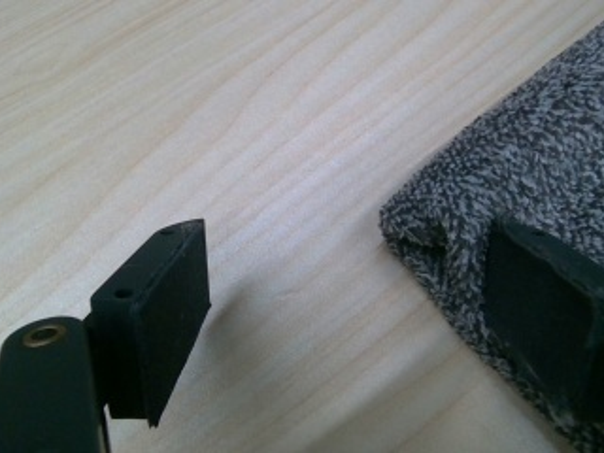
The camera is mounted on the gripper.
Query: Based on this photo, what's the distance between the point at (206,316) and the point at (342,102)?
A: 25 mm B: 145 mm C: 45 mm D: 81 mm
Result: D
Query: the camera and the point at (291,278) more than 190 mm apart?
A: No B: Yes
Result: A
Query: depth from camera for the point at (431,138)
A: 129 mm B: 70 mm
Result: A
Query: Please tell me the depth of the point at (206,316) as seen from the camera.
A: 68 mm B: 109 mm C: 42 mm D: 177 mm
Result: B
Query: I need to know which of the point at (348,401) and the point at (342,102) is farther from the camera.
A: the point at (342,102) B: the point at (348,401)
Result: A
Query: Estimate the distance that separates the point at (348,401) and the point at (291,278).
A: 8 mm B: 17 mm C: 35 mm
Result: C
